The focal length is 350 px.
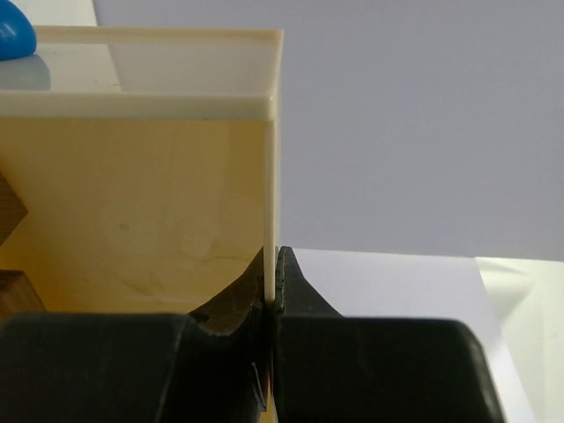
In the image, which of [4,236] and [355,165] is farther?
[355,165]

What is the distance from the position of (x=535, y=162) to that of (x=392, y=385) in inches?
29.20

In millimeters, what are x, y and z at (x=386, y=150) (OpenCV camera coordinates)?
(168, -102, 596)

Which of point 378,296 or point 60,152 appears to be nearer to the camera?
point 60,152

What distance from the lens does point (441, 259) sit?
0.869m

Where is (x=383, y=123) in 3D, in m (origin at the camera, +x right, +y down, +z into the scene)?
(0.151, -0.137, 0.553)

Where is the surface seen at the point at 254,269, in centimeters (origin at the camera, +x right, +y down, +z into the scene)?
(-1.1, 1.9, 11.3)

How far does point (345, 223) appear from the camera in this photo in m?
0.751

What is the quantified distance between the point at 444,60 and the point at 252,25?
265mm

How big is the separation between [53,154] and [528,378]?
980 mm

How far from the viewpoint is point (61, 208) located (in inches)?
6.51

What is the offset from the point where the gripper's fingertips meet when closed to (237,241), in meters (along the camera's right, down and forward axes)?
(-0.021, -0.002, 0.028)

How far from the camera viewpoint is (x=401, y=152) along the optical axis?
1.962 feet

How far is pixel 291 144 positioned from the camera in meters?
0.578

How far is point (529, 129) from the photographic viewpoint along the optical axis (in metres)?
0.562

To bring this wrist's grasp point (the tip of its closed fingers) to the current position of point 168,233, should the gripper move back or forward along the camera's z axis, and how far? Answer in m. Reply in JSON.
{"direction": "forward", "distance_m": 0.025}

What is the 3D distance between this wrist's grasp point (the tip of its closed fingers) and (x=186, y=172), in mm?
56

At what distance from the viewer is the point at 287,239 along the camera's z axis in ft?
2.587

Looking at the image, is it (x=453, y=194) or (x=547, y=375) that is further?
(x=547, y=375)

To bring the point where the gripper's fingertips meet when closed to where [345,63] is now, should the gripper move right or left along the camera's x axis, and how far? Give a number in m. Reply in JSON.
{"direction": "right", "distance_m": 0.082}

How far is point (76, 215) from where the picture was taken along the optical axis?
0.168m

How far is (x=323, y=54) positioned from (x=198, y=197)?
1.215ft

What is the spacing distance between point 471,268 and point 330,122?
0.579m

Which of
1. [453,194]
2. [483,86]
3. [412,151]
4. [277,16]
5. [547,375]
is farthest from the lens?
[547,375]

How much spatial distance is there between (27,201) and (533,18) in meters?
0.566

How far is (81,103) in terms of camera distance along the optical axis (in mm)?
65

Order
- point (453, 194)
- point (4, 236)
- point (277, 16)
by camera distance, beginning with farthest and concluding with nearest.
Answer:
1. point (453, 194)
2. point (277, 16)
3. point (4, 236)
